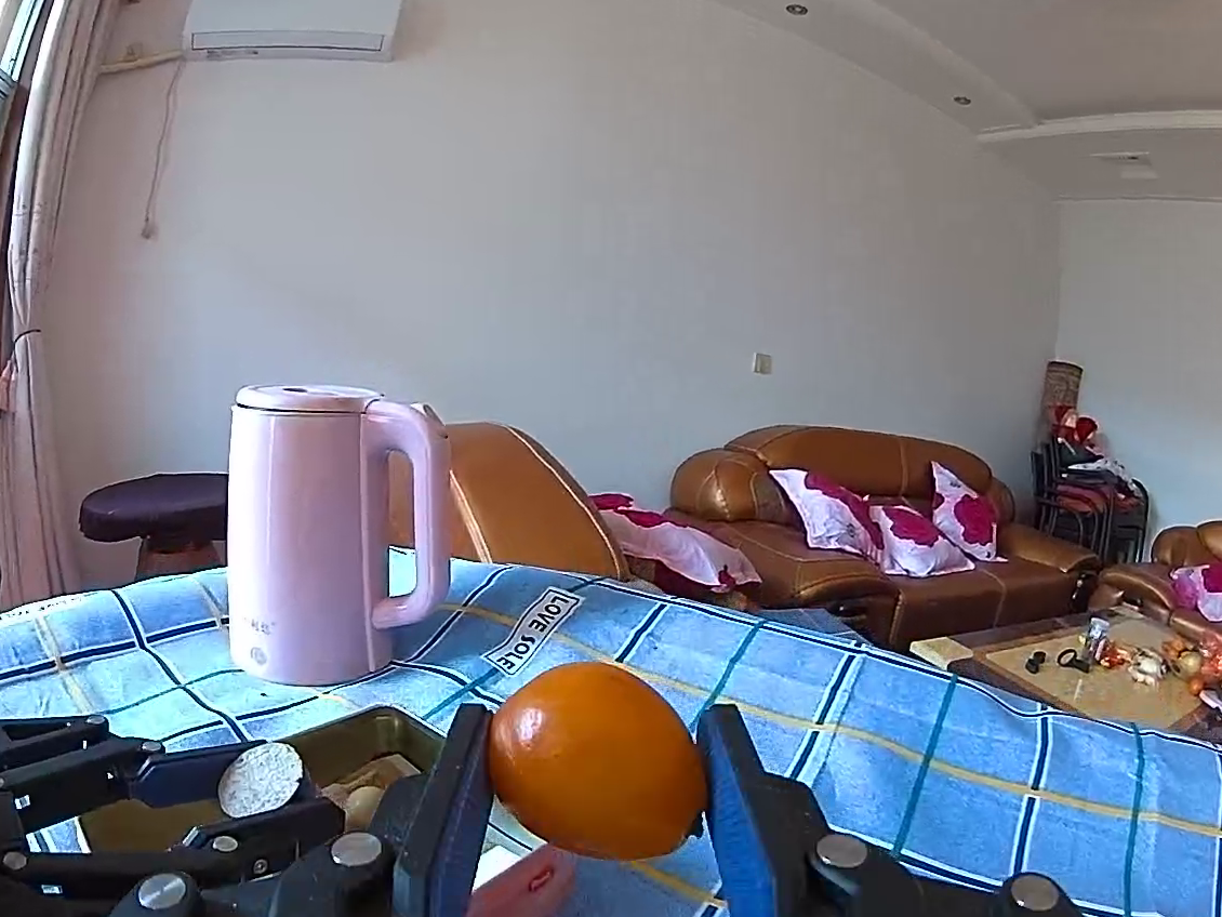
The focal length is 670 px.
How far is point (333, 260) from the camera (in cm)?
204.0
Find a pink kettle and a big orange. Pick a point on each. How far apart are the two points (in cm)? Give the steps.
Pink kettle: pixel (310, 608), depth ≈ 45.6 cm
Big orange: pixel (593, 759), depth ≈ 10.1 cm
Difference across the image ≈ 20.6 cm
Depth difference = 45.6 − 10.1 = 35.5 cm
Total distance = √(difference across the image² + depth difference²) = √(20.6² + 35.5²) = 41.0 cm
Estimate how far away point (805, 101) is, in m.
2.51
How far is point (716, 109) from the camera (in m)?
2.39
